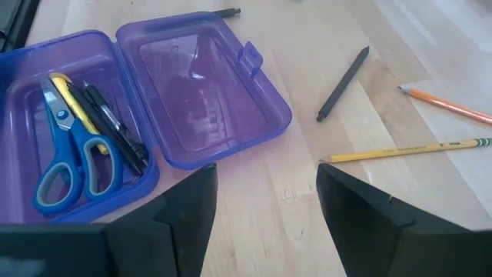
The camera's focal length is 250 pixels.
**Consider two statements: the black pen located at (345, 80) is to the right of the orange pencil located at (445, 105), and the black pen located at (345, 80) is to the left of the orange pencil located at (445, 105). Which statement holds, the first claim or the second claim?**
the second claim

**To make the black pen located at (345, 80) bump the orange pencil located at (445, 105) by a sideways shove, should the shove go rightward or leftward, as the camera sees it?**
rightward

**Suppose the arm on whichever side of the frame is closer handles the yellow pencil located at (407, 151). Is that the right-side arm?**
yes

